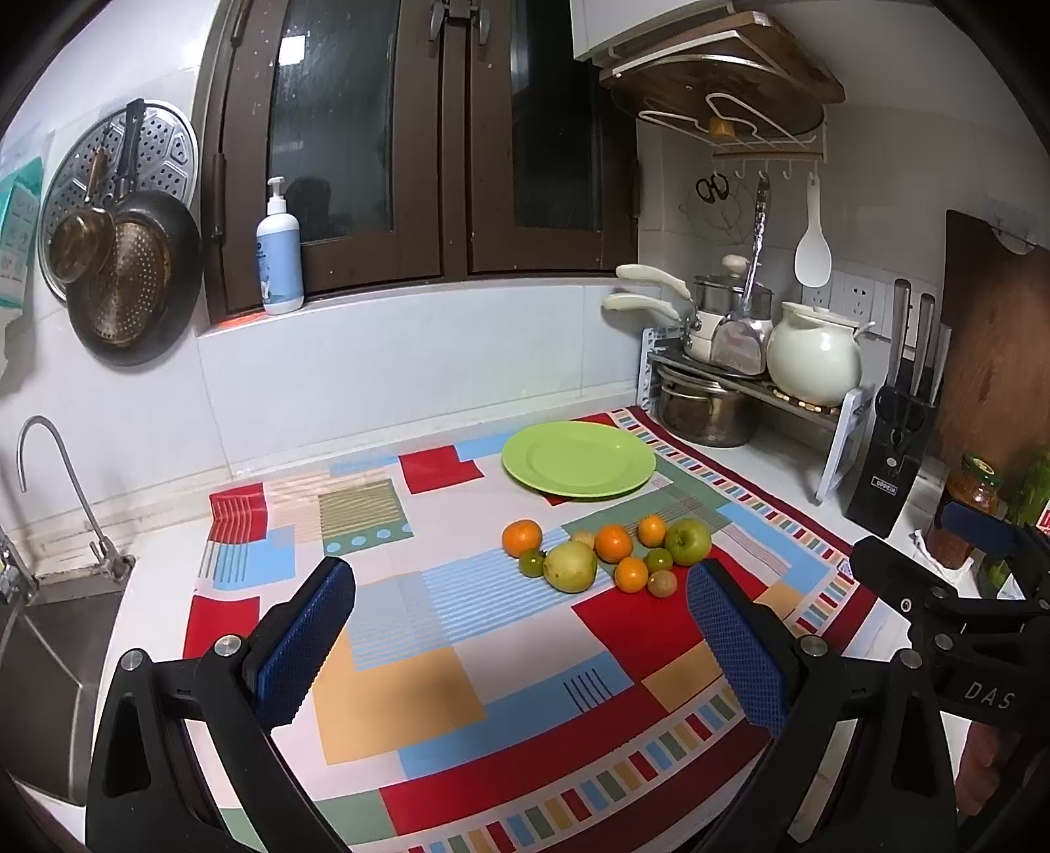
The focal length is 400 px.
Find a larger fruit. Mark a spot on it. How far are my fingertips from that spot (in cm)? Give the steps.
Where the fingertips would meet: at (519, 550), depth ≈ 13.1 cm
Larger fruit: at (570, 567), depth ≈ 34.6 cm
Ahead = object depth − fingertip depth = 34.6 − 13.1 = 21.5 cm
Right of the fingertips ≈ 4.5 cm
Down from the fingertips ≈ 7.4 cm
Straight-line distance = √(ahead² + right² + down²) = √(21.5² + 4.5² + 7.4²) = 23.2 cm
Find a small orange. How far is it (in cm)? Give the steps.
Position in the image: (523, 534)
Edge pixels: (502, 546), (540, 528)
Apparent size = √((540 − 502)² + (546 − 528)²) = 42 px
Real size ≈ 4.2 cm
Depth = focal length × real size ÷ apparent size = 400 × 4.2 ÷ 42 = 40.0 cm
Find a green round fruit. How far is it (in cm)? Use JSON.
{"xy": [657, 561], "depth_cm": 36.6}
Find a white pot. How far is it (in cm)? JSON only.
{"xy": [811, 353], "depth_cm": 42.0}
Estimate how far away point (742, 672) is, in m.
0.068
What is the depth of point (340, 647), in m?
0.293
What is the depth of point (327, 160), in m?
0.426
